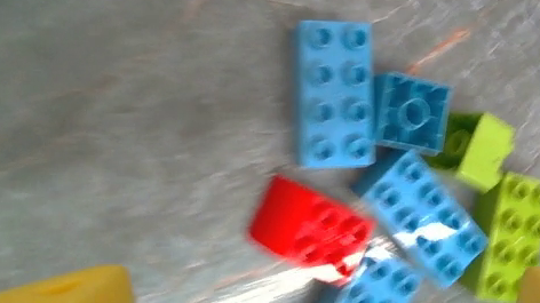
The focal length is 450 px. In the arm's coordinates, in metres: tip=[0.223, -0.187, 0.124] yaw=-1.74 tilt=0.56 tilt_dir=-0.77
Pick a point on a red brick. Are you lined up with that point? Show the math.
Red brick: at (310, 229)
Going straight down, the gripper lands at: (241, 200)
Gap right in the picture ≈ 0.026 m
Gap up in the picture ≈ -0.012 m
Picture right, in the arm's axes = (cos(yaw), sin(yaw)) = (cos(-1.74), sin(-1.74)) = (-0.168, -0.986)
Picture up, in the arm's axes = (-sin(yaw), cos(yaw)) = (0.986, -0.168)
Move = gap right · picture right + gap up · picture up = 0.026 · (-0.168, -0.986) + (-0.012) · (0.986, -0.168) = (-0.016, -0.024) m
Goal = tip + move = (0.223, -0.187) + (-0.016, -0.024) = (0.207, -0.211) m
Length of the move = √((-0.016)² + (-0.024)²) = 0.029 m
Lined up (within 0.02 m)? 0.029 ≥ 0.02, so no
